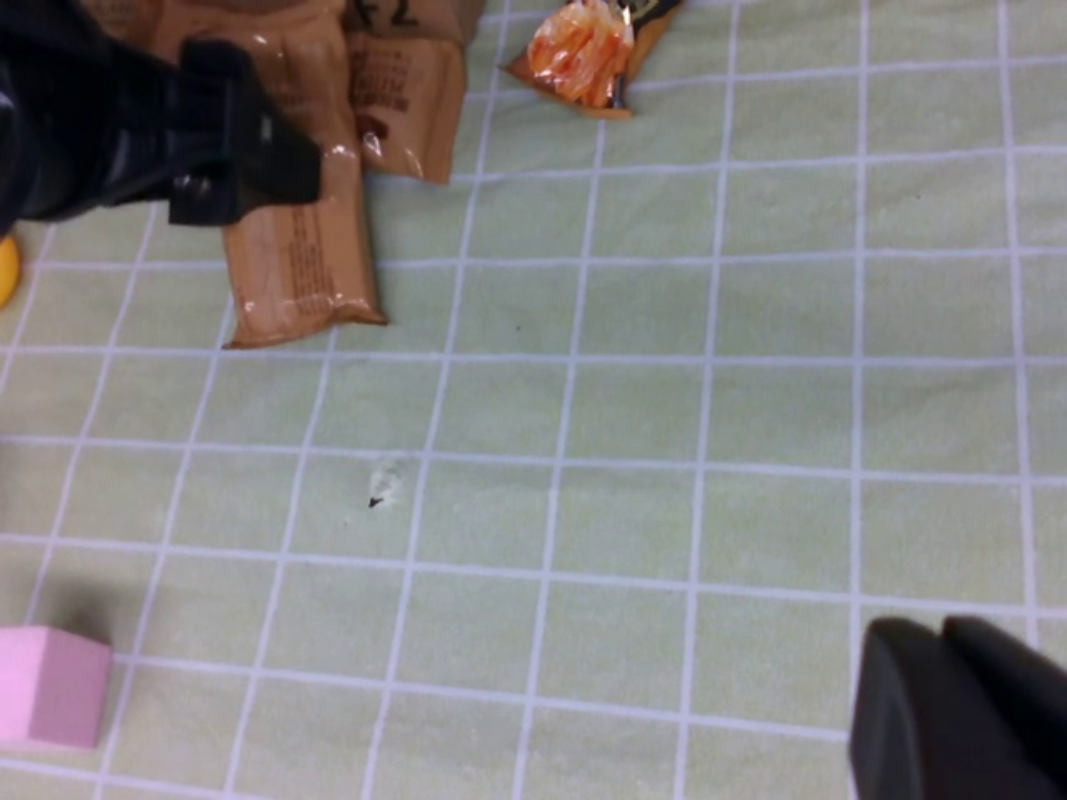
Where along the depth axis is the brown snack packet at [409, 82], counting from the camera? 404 mm
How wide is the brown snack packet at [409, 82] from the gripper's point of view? 42 mm
